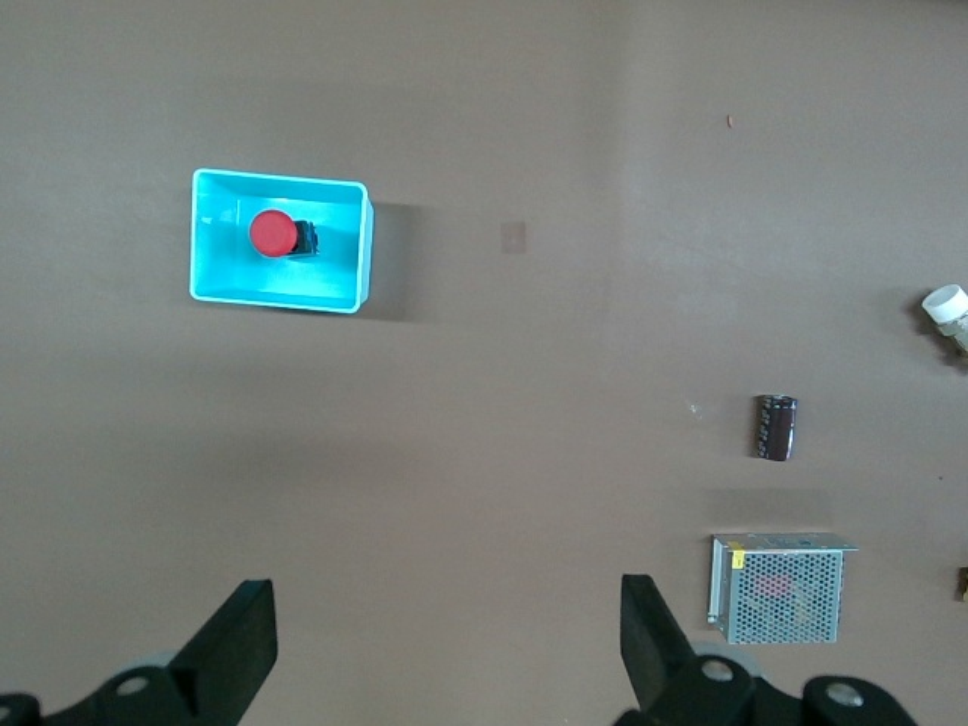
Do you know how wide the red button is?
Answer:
about 0.039 m
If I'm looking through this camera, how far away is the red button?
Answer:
about 0.477 m
